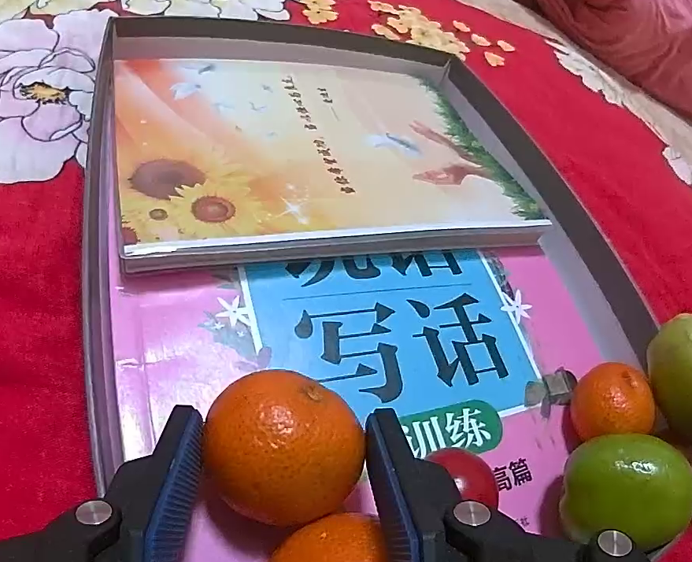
<question>what's the real distance the surface at 364,151 to the surface at 684,476
Measure in centimeters. Tell me briefly.</question>
<answer>Roughly 19.4 cm.</answer>
<question>the surface at 505,150 vs the surface at 5,534, which is further away
Answer in a sentence.</question>
<answer>I think the surface at 505,150.</answer>
<question>For this image, is the surface at 364,151 less than 40 cm away from the camera? Return a boolean.</question>
<answer>True</answer>
<question>Range to the surface at 684,476 (centimeters)? Answer in a sentence.</question>
<answer>I'd estimate 12.3 cm.</answer>
<question>Looking at this photo, is the surface at 189,260 farther from the camera than the surface at 230,141? Return a boolean.</question>
<answer>False</answer>
